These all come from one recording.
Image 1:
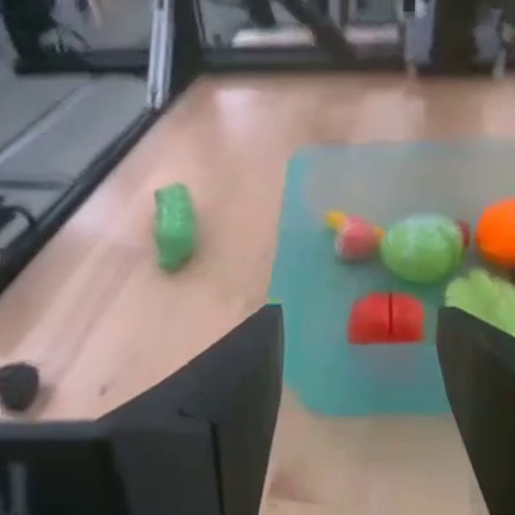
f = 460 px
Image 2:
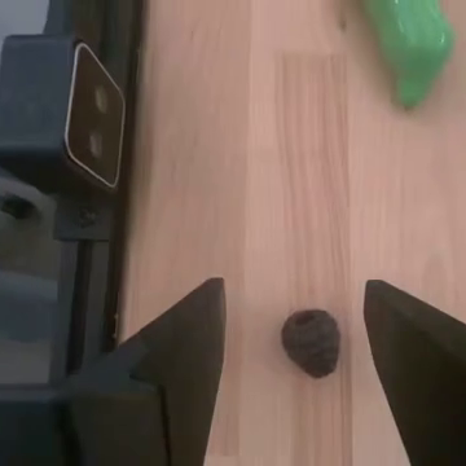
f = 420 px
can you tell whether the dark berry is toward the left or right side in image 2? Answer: right
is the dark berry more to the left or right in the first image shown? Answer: left
